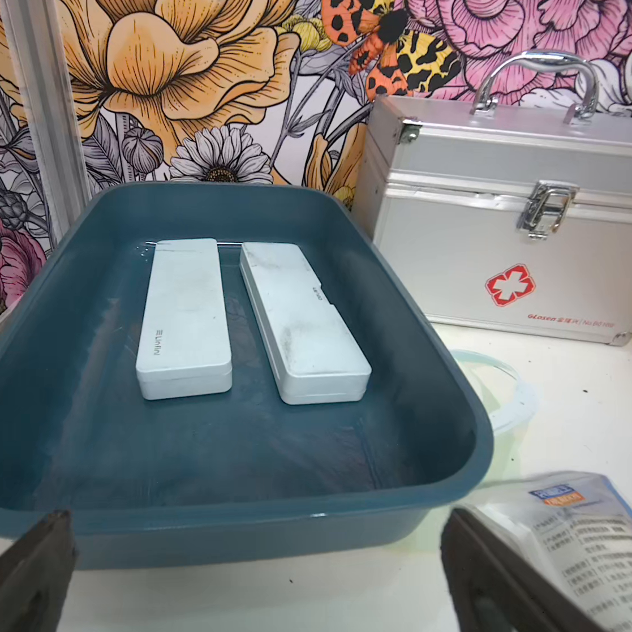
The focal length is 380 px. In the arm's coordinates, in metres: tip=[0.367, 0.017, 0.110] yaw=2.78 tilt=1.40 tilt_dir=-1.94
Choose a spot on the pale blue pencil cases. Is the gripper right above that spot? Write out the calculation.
Pale blue pencil cases: pixel (184, 318)
Where the gripper would land: below the image
Error right in the image ~ -0.056 m
Error up in the image ~ 0.187 m
Image right, in the arm's axes = (cos(yaw), sin(yaw)) = (cos(2.78), sin(2.78)) = (-0.935, 0.354)
Image up, in the arm's axes = (-sin(yaw), cos(yaw)) = (-0.354, -0.935)
Move = error right * image right + error up * image up = -0.056 * (-0.935, 0.354) + 0.187 * (-0.354, -0.935) = (-0.014, -0.195) m
Target = tip + move = (0.367, 0.017) + (-0.014, -0.195) = (0.353, -0.178) m
Distance to move = sqrt((-0.014)**2 + (-0.195)**2) = 0.196 m
Lined up (within 0.02 m)? 0.196 >= 0.02, so no
